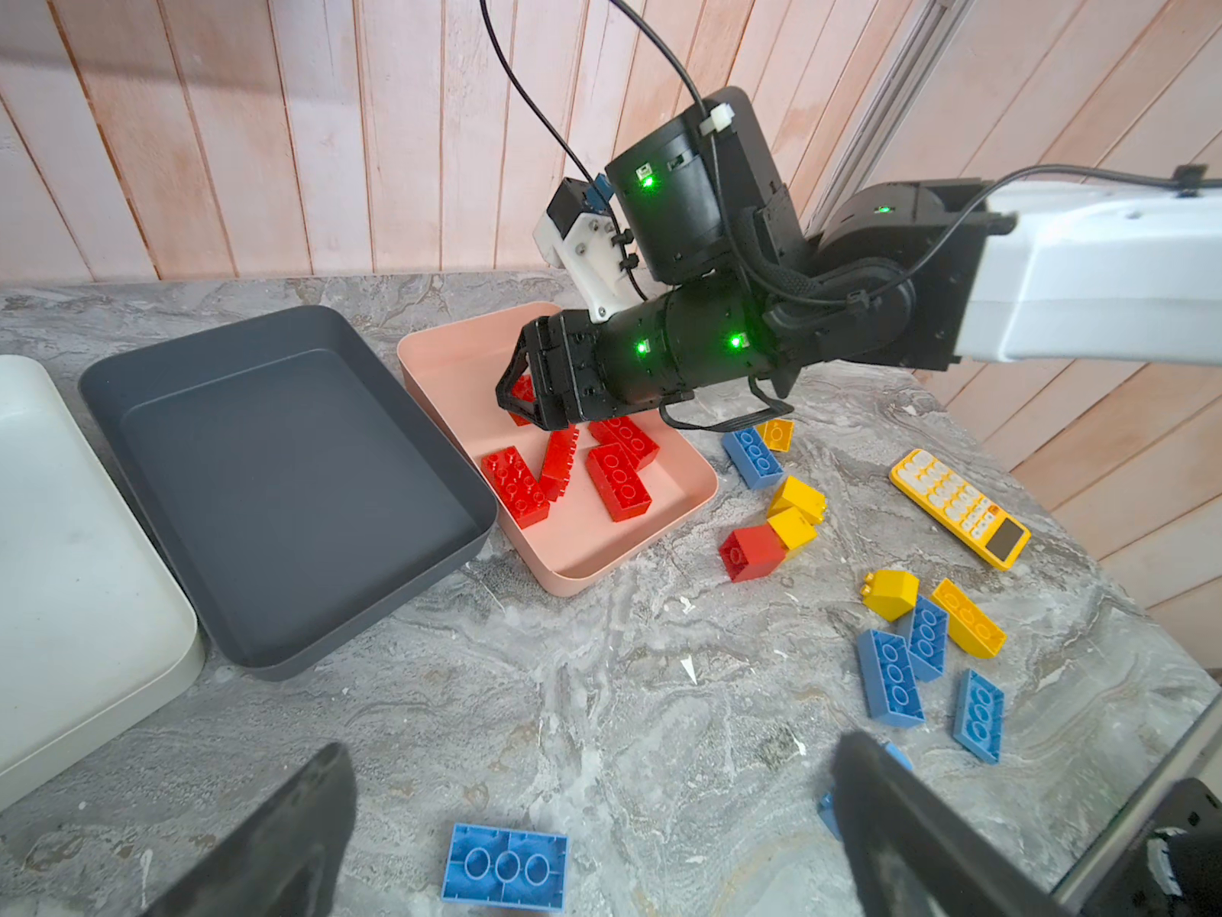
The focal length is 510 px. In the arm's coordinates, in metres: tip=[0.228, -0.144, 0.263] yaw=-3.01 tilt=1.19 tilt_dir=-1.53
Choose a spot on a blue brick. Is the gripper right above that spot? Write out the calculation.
Blue brick: pixel (505, 867)
Spot straight below the gripper: (489, 889)
Error right in the picture ~ 0.008 m
Error up in the picture ~ 0.008 m
Picture right, in the arm's axes = (cos(yaw), sin(yaw)) = (cos(-3.01), sin(-3.01)) = (-0.991, -0.131)
Picture up, in the arm's axes = (-sin(yaw), cos(yaw)) = (0.131, -0.991)
Move = error right * picture right + error up * picture up = 0.008 * (-0.991, -0.131) + 0.008 * (0.131, -0.991) = (-0.007, -0.009) m
Target = tip + move = (0.228, -0.144) + (-0.007, -0.009) = (0.221, -0.153) m
Length of the move = sqrt((-0.007)**2 + (-0.009)**2) = 0.011 m
Lined up (within 0.02 m)? 0.011 < 0.02, so yes
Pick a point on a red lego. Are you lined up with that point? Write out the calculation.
Red lego: pixel (505, 466)
Spot straight below the gripper: (489, 889)
Error right in the picture ~ -0.020 m (measured parallel to the ground, though from here the point appears right of the landing spot)
Error up in the picture ~ 0.262 m
Picture right, in the arm's axes = (cos(yaw), sin(yaw)) = (cos(-3.01), sin(-3.01)) = (-0.991, -0.131)
Picture up, in the arm's axes = (-sin(yaw), cos(yaw)) = (0.131, -0.991)
Move = error right * picture right + error up * picture up = -0.020 * (-0.991, -0.131) + 0.262 * (0.131, -0.991) = (0.054, -0.257) m
Target = tip + move = (0.228, -0.144) + (0.054, -0.257) = (0.282, -0.401) m
Length of the move = sqrt(0.054**2 + (-0.257)**2) = 0.263 m
Lined up (within 0.02 m)? 0.263 >= 0.02, so no
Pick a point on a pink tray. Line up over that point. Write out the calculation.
Pink tray: pixel (576, 545)
Spot straight below the gripper: (489, 889)
Error right in the picture ~ 0.046 m
Error up in the picture ~ 0.212 m
Picture right, in the arm's axes = (cos(yaw), sin(yaw)) = (cos(-3.01), sin(-3.01)) = (-0.991, -0.131)
Picture up, in the arm's axes = (-sin(yaw), cos(yaw)) = (0.131, -0.991)
Move = error right * picture right + error up * picture up = 0.046 * (-0.991, -0.131) + 0.212 * (0.131, -0.991) = (-0.018, -0.216) m
Target = tip + move = (0.228, -0.144) + (-0.018, -0.216) = (0.210, -0.360) m
Length of the move = sqrt((-0.018)**2 + (-0.216)**2) = 0.217 m
Lined up to begin with (within 0.02 m)? 0.217 >= 0.02, so no
